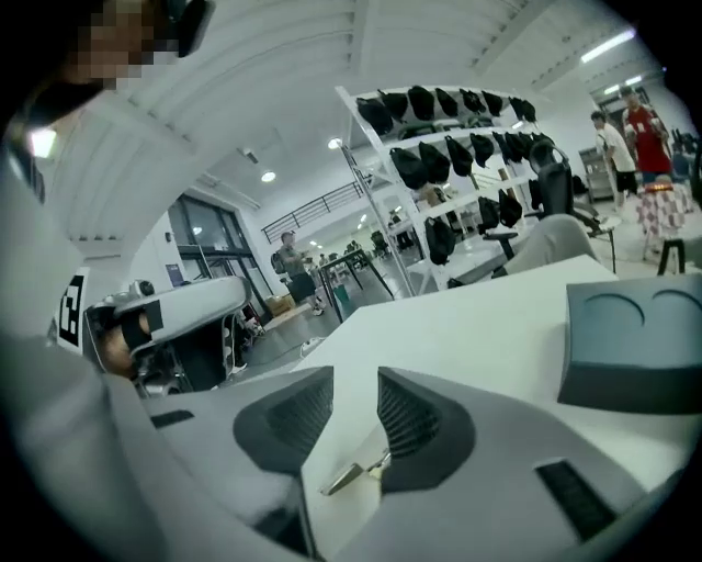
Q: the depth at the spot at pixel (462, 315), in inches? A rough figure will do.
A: 14 inches, roughly.
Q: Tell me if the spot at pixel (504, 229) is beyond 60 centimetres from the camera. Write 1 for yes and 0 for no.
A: 1
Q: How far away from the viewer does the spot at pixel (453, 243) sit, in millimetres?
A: 755 millimetres or so.
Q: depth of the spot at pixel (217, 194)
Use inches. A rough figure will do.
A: About 166 inches from the camera.
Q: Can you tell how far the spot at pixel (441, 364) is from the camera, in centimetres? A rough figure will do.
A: That's 25 centimetres.
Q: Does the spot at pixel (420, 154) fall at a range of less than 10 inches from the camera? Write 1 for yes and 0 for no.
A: 0
